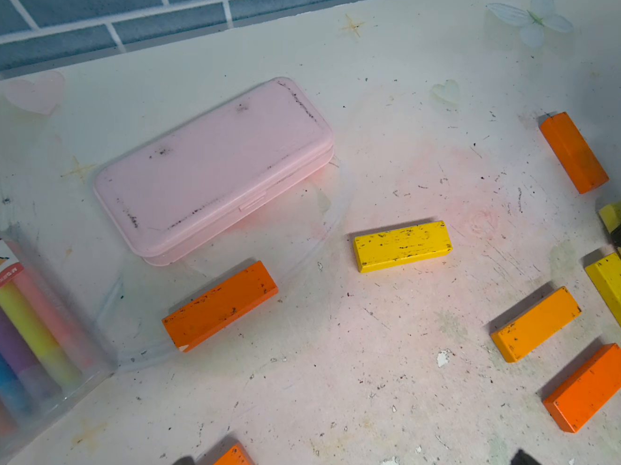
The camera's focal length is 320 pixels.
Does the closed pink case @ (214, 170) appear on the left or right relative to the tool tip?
left

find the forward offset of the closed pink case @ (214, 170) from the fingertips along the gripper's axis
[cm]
roughly 21.8 cm

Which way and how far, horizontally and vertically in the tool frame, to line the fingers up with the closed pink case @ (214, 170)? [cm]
left by 11.9 cm and up by 4.4 cm

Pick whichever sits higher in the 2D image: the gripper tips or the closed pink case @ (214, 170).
the closed pink case @ (214, 170)

